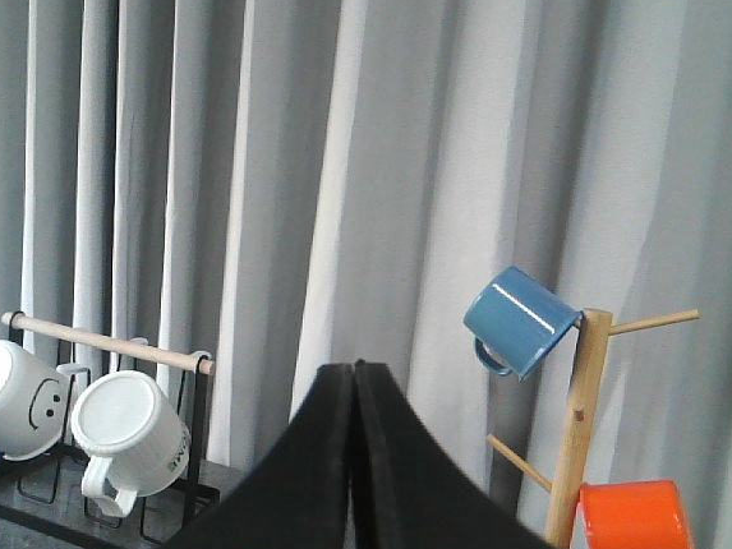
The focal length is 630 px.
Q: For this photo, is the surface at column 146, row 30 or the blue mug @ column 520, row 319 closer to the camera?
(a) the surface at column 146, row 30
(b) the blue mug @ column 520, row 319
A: b
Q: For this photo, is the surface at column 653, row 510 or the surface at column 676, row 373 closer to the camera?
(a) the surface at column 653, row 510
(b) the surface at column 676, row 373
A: a
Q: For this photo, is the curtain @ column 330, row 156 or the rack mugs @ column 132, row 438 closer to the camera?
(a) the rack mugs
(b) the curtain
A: a
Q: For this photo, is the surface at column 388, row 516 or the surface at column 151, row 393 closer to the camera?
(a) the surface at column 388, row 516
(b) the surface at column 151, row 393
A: a
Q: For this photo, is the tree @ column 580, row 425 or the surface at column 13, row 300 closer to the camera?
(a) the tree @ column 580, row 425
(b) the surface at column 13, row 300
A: a
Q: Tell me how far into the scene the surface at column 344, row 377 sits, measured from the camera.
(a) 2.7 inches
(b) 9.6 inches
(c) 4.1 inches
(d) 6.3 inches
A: c
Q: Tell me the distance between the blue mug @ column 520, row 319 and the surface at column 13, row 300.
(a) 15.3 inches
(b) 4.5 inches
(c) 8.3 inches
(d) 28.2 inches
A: d
